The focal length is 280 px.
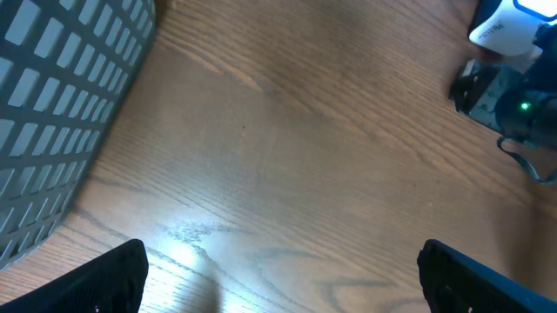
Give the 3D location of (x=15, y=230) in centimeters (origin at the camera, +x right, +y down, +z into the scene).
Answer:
(-23.3, 6.5, 24.6)

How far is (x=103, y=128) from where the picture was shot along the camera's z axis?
34.2 cm

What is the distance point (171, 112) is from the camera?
0.381 meters

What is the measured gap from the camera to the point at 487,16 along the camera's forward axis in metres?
0.390

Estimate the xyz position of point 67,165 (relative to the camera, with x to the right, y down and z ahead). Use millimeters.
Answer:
(-221, 9, 291)

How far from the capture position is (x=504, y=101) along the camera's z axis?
0.319 meters

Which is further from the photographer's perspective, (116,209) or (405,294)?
(405,294)

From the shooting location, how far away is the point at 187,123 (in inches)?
15.08

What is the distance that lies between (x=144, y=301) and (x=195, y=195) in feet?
0.510

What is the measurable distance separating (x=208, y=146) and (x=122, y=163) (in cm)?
11.5

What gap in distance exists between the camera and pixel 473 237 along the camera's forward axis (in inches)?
16.73

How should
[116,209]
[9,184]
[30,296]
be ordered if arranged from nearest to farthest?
[30,296] → [9,184] → [116,209]

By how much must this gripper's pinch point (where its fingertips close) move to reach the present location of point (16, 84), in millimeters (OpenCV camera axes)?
(-164, -79, 80)

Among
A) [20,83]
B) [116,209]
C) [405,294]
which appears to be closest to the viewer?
[20,83]

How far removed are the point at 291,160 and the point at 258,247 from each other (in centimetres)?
12.9

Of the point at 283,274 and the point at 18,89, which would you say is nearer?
the point at 18,89

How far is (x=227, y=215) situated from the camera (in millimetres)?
387

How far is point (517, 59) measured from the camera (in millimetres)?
437

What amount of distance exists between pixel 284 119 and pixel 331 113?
68 millimetres

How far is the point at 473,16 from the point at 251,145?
395 millimetres

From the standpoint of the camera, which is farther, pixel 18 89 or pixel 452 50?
pixel 452 50

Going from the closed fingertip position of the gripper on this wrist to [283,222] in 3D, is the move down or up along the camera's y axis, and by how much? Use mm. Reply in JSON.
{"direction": "down", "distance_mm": 57}

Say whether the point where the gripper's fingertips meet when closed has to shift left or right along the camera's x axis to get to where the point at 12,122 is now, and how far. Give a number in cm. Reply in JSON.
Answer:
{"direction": "left", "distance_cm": 17.7}

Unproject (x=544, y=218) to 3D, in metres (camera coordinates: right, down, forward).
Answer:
(0.414, 0.096, 0.439)

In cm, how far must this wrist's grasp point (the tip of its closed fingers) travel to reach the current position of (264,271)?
32.1

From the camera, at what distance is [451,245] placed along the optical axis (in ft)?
1.381

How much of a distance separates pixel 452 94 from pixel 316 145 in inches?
8.77
